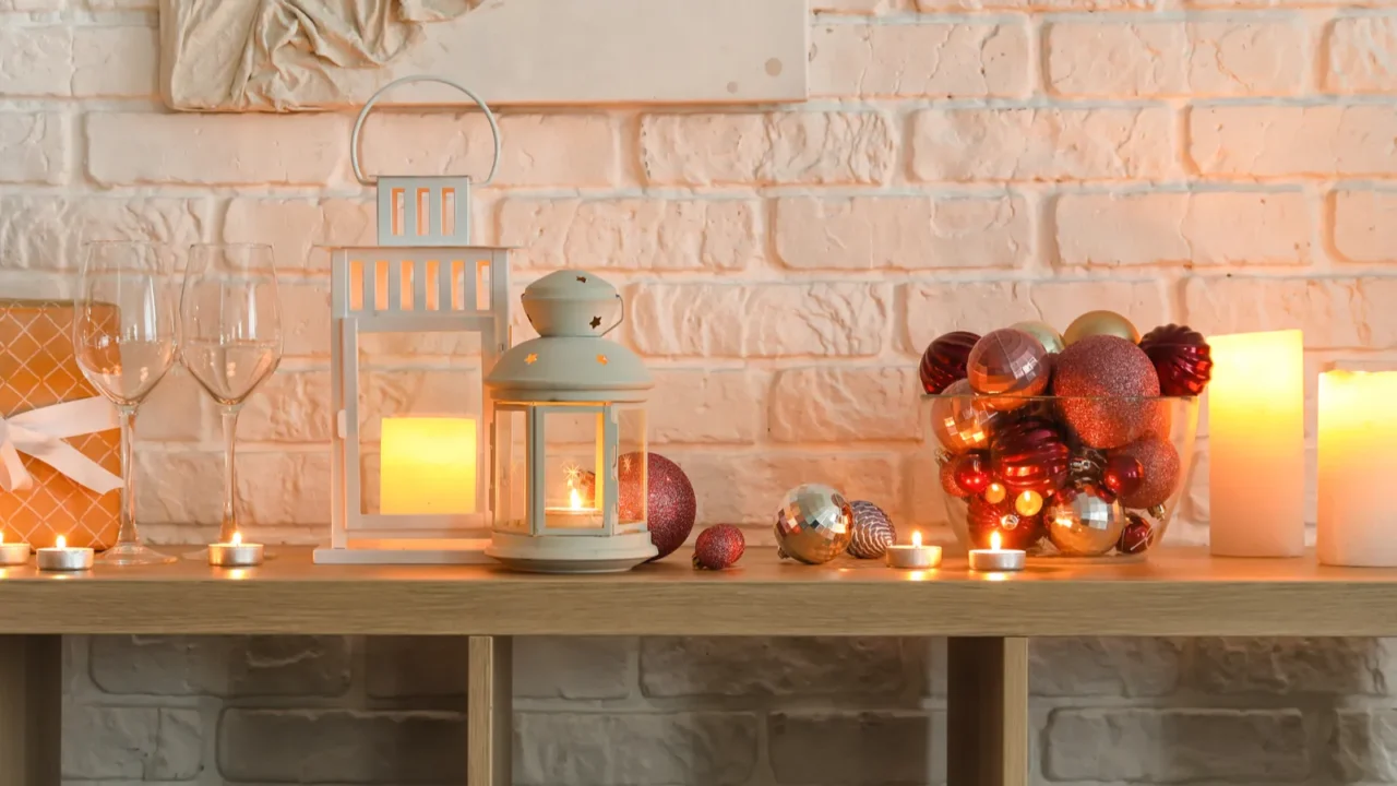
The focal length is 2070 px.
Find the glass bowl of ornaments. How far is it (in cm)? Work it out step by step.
Location: (1063, 436)
Endpoints: (932, 443), (1195, 424)
Apparent size = sqrt((1195 - 932)**2 + (443 - 424)**2) = 264 px
Real size ~ 18.6 cm
Depth = focal length * real size / apparent size = 2070 * 18.6 / 264 = 145.8 cm
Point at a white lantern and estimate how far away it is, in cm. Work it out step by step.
Location: (387, 426)
Endpoints: (404, 560), (429, 78)
Apparent size = sqrt((429 - 404)**2 + (560 - 78)**2) = 483 px
Real size ~ 34.8 cm
Depth = focal length * real size / apparent size = 2070 * 34.8 / 483 = 149.1 cm
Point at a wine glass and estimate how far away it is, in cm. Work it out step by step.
Location: (126, 352)
Endpoints: (123, 242), (131, 563)
Apparent size = sqrt((131 - 123)**2 + (563 - 242)**2) = 321 px
Real size ~ 23.1 cm
Depth = focal length * real size / apparent size = 2070 * 23.1 / 321 = 149.0 cm
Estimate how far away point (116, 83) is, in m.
1.67
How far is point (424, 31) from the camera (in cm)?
164.8
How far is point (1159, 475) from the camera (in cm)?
146.2
